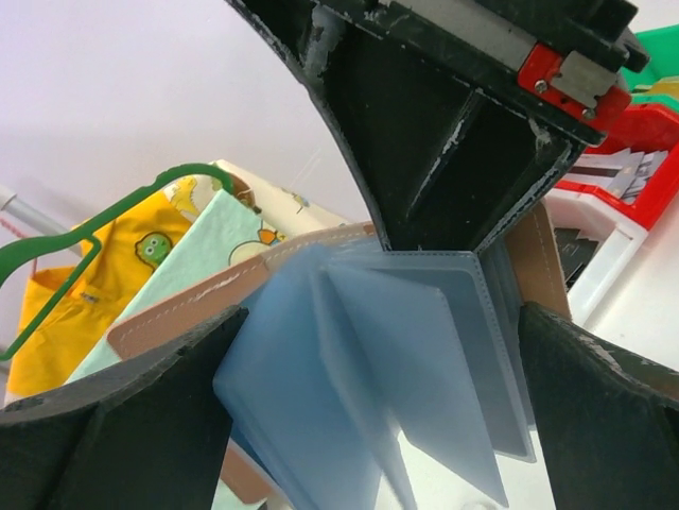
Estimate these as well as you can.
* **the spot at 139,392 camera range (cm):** 8.7
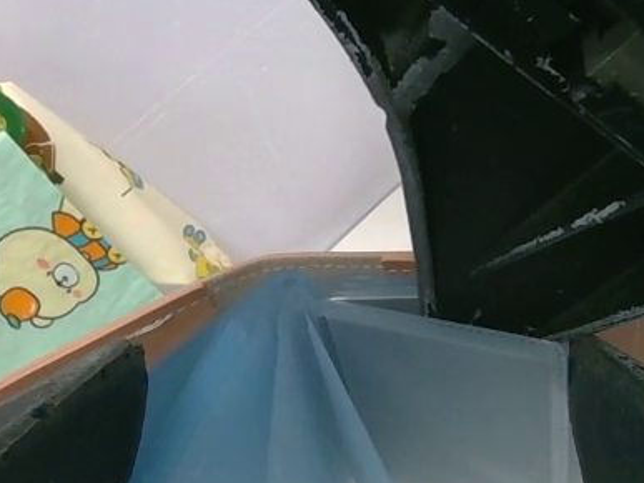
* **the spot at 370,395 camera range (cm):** 17.0
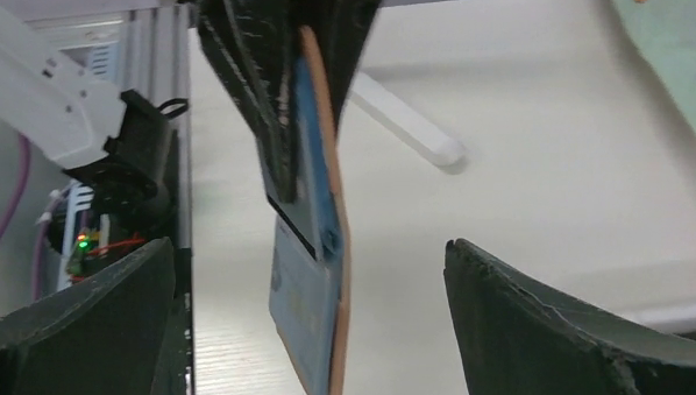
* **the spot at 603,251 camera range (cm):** 52.0
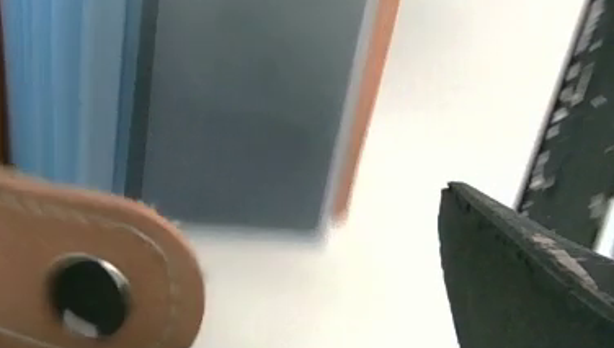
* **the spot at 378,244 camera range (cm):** 44.5
